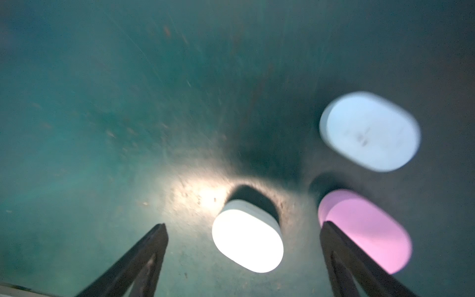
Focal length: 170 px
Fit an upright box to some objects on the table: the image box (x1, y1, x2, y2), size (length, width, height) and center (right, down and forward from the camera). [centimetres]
- white oval block: [212, 199, 284, 273]; [5.8, 4.2, 2.4]; [1.0, 6.6, 14.9] cm

